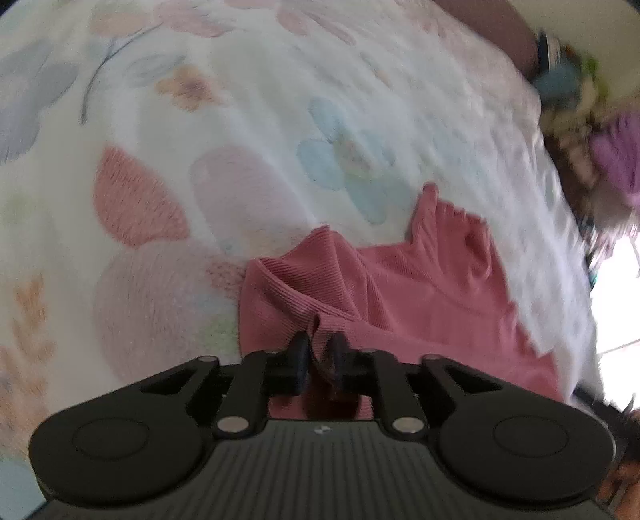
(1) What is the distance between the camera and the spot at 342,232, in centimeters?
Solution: I'd say 26.2 centimeters.
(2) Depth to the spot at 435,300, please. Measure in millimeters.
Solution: 273 millimeters.
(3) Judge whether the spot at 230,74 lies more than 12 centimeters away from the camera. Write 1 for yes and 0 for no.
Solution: 1
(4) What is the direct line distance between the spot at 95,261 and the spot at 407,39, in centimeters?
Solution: Around 96.6 centimeters, point to point.
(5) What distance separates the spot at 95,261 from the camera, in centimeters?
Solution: The camera is 14.5 centimeters from the spot at 95,261.
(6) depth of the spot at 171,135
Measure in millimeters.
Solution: About 200 millimeters from the camera.
